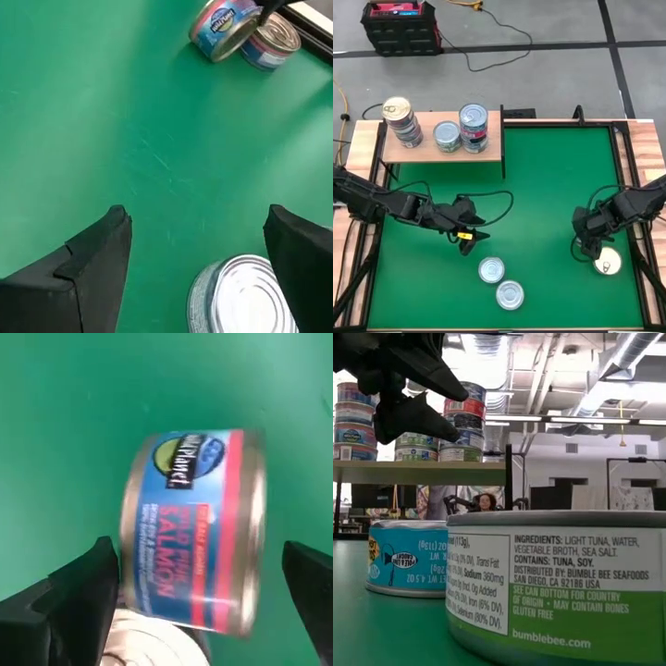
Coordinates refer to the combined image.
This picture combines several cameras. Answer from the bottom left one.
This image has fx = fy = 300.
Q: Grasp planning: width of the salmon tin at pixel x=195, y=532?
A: 4.3 centimetres
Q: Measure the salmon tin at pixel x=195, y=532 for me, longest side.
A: 6.3 centimetres
